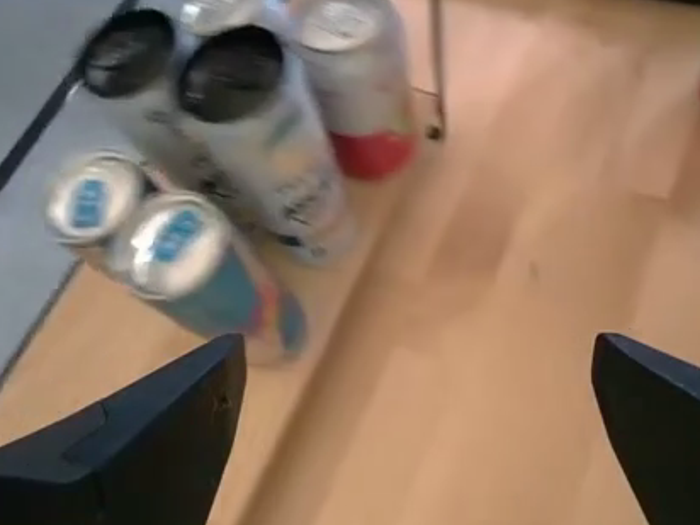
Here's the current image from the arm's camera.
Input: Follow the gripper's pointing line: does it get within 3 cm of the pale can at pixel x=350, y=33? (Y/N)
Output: N
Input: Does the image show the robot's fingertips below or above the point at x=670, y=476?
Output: above
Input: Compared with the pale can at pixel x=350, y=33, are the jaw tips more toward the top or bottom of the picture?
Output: bottom
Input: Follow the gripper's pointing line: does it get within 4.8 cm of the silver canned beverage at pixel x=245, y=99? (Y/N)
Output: N
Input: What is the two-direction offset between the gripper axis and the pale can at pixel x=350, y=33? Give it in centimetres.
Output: left 1.7, up 6.9
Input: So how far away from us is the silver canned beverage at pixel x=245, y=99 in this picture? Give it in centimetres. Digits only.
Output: 23.6
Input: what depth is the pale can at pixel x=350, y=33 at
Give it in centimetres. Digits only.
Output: 28.6
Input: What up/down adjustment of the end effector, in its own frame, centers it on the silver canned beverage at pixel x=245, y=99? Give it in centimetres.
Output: up 4.0
